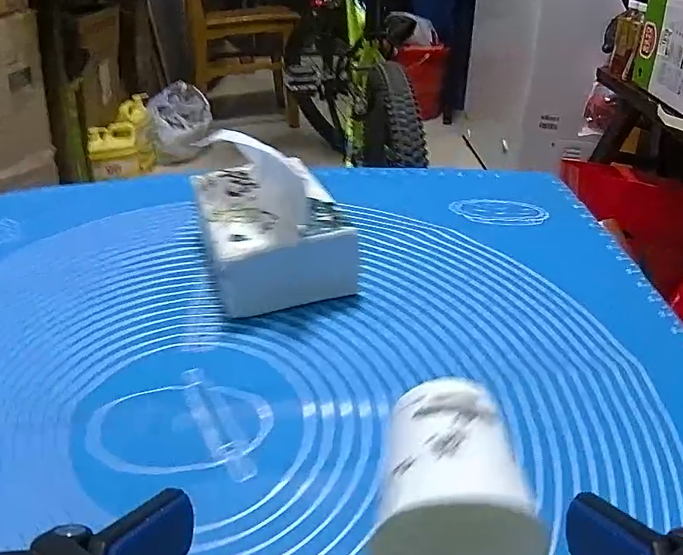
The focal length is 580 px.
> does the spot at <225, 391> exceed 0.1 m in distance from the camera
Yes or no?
Yes
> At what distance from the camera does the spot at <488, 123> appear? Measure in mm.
Roughly 1773 mm
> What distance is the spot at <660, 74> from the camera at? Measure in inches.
Roughly 37.6 in
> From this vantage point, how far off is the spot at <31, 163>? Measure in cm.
Roughly 114.1 cm
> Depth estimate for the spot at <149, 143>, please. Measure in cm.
Roughly 166.0 cm
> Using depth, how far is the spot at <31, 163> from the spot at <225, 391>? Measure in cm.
Roughly 108.2 cm
